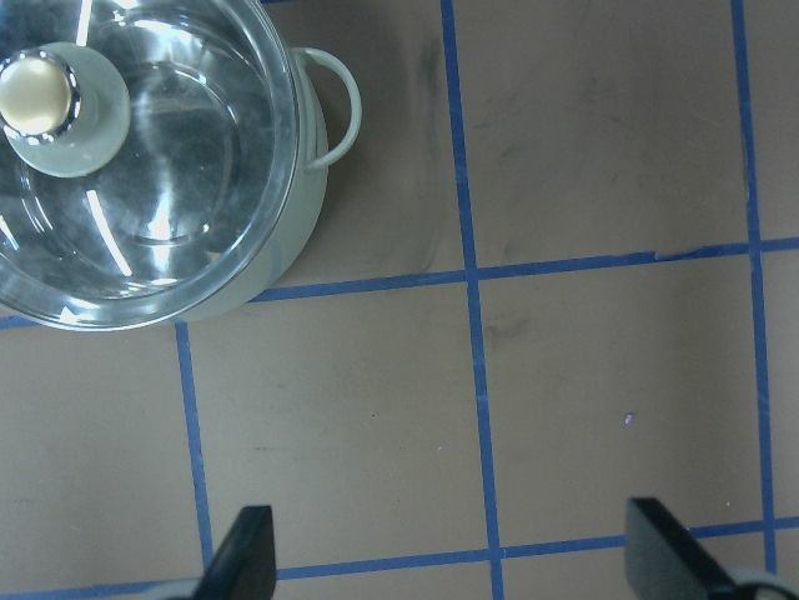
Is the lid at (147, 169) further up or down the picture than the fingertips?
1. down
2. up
2. up
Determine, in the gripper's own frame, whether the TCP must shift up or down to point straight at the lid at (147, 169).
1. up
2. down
1. up
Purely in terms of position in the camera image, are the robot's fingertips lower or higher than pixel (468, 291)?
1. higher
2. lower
2. lower
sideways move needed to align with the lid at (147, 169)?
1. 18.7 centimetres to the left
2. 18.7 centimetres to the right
1. 18.7 centimetres to the left
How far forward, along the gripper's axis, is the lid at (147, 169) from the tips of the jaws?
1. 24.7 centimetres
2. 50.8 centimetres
1. 24.7 centimetres
